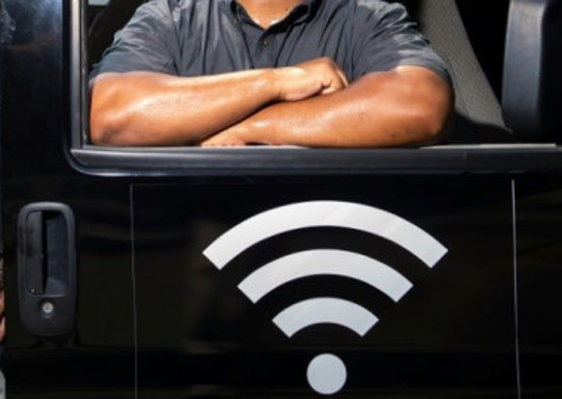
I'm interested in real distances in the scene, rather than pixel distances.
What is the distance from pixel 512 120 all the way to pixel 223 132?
0.52 meters

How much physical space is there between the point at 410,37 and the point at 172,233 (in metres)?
0.65

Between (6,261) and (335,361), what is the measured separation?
0.59 meters

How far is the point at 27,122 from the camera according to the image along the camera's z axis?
233 centimetres

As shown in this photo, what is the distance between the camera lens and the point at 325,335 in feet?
7.58

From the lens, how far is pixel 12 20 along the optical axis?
2.35m

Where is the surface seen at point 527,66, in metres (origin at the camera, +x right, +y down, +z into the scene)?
(0.39, -0.21, 2.15)

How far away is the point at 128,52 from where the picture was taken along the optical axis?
2.57 m

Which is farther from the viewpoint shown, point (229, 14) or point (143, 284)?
point (229, 14)

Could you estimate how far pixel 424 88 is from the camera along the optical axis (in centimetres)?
241

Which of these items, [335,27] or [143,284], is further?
[335,27]

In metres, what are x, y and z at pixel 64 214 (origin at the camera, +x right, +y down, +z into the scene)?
(-0.37, 0.02, 2.31)

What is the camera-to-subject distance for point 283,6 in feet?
8.86

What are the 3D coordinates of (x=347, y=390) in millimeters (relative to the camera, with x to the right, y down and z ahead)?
(113, 323, 2322)

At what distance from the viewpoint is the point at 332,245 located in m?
2.28

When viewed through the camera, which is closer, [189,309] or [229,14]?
[189,309]

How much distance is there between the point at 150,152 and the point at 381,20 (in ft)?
1.97

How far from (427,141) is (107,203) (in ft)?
1.87

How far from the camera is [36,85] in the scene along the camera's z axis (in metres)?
2.34

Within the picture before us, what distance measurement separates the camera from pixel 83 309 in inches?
90.8

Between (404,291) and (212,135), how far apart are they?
438 mm
